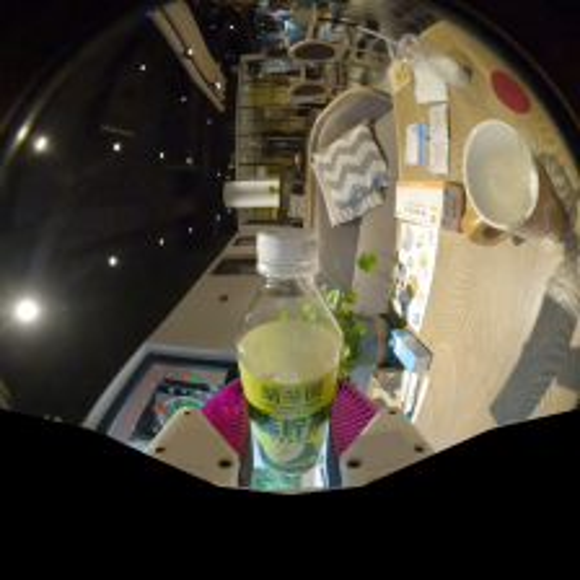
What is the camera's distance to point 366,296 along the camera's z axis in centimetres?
122.9

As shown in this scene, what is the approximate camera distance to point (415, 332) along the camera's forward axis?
0.415 metres

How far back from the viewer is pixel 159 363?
5.792 feet

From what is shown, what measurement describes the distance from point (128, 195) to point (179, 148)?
5.467ft

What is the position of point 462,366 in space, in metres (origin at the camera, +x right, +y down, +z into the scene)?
(0.265, 0.120, 0.257)

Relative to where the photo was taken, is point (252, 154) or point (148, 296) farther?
point (252, 154)

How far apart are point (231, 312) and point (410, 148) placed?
8.166ft

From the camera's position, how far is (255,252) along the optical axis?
5024 millimetres

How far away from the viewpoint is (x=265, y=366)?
0.303 ft

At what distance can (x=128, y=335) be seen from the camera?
210.9cm

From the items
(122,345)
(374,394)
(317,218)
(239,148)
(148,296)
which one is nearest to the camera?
(374,394)

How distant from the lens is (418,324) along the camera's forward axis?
16.06 inches

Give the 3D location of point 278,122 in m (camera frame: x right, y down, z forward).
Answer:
(-0.346, -4.382, 4.782)

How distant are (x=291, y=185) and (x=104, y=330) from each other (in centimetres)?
395.0

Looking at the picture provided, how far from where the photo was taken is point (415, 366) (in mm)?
346

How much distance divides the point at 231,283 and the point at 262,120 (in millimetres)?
4627

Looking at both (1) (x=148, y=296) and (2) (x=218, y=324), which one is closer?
(2) (x=218, y=324)

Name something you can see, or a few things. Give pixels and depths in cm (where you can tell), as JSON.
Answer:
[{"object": "small green plant", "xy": [353, 324], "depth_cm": 47.9}, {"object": "clear plastic water bottle", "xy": [288, 350]}, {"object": "white bowl", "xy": [498, 169]}, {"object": "pale table", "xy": [480, 291], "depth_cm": 23.4}]
